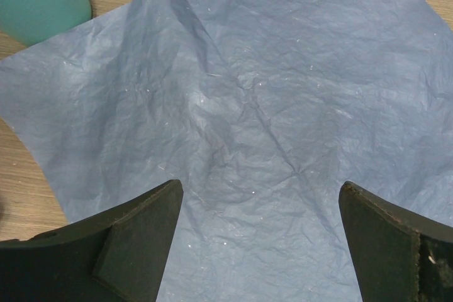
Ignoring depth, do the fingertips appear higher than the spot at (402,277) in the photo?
Yes.
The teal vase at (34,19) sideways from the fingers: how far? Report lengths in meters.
I'd say 0.234 m to the left.
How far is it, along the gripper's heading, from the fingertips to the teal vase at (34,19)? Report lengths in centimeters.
The teal vase at (34,19) is 20.6 cm ahead.
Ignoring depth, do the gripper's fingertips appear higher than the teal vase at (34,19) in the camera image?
No.
